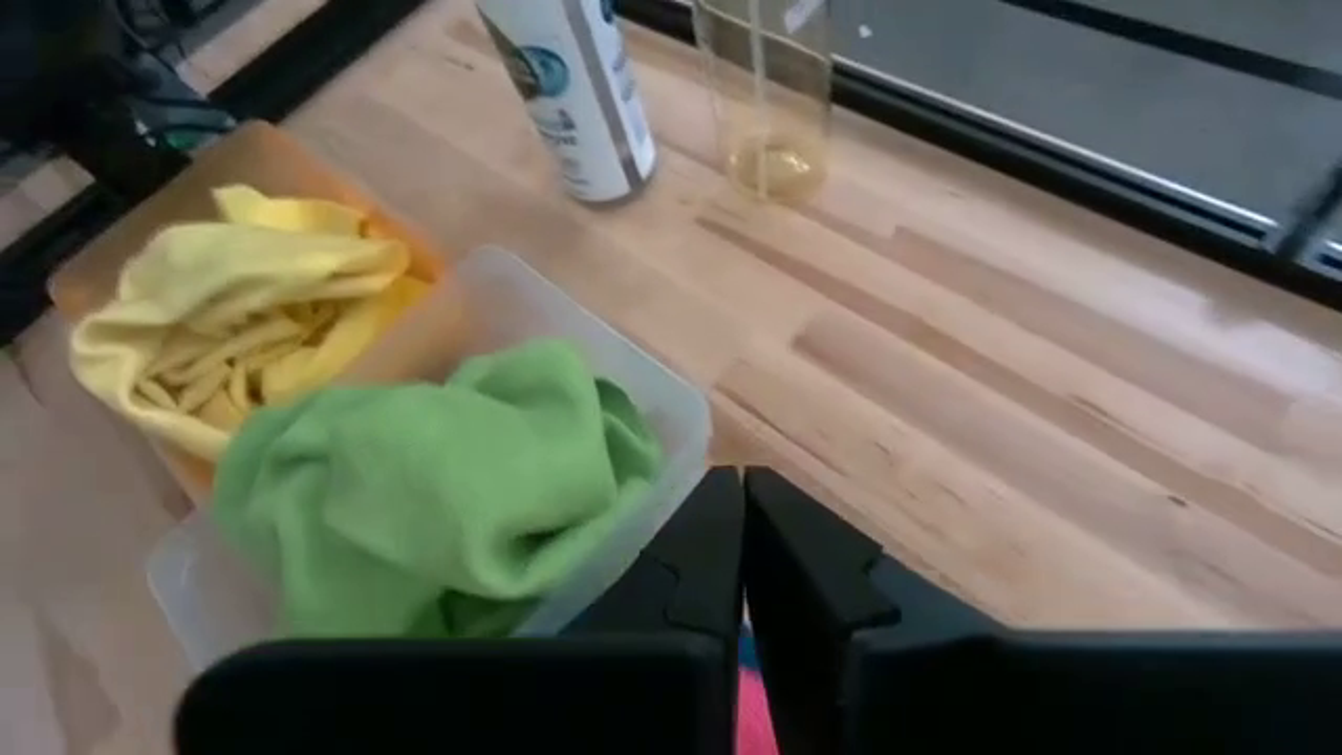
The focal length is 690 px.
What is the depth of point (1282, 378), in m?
0.351
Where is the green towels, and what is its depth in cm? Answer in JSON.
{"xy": [430, 493], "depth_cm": 28.1}
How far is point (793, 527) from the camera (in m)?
0.082
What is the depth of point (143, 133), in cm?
54.6
